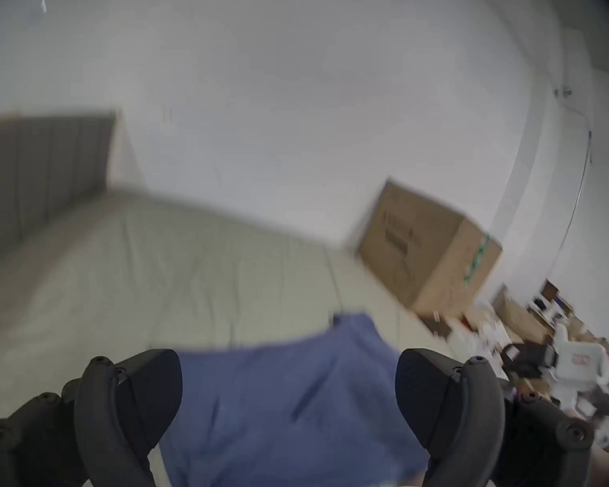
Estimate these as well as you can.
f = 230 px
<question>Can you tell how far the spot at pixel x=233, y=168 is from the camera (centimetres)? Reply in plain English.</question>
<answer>Roughly 105.2 centimeters.</answer>
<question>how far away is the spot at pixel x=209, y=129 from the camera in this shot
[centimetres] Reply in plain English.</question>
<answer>It's about 94.1 centimeters away.</answer>
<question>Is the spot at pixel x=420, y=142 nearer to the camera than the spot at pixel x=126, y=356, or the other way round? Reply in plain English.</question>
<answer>the spot at pixel x=126, y=356</answer>
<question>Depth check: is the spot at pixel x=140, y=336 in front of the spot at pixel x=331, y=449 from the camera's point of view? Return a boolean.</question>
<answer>False</answer>
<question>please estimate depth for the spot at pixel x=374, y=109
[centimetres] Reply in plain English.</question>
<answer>Roughly 109.7 centimeters from the viewpoint.</answer>
